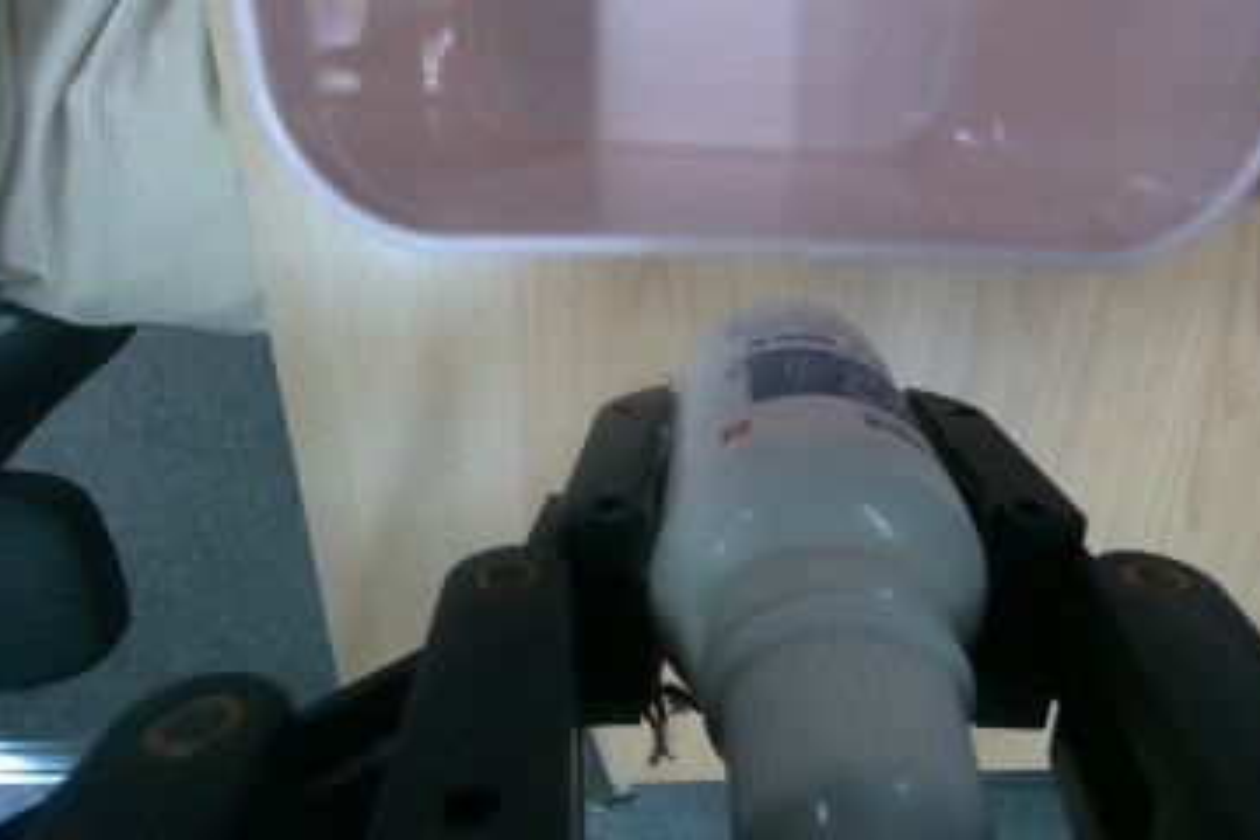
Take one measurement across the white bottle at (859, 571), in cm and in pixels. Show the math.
True size ≈ 3.2 cm
Opposite edges: (652, 574), (981, 570)
Apparent size = √((981 - 652)² + (574 - 570)²) = 329 px
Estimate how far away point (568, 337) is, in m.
0.256
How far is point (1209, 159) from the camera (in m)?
0.132
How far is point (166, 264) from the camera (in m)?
0.269
